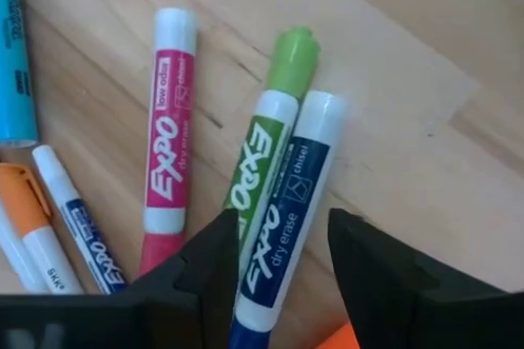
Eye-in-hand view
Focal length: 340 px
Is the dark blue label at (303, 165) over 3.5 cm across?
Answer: no
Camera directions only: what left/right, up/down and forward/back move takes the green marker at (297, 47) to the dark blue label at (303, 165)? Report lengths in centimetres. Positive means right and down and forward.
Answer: [+0.1, +4.5, -0.6]
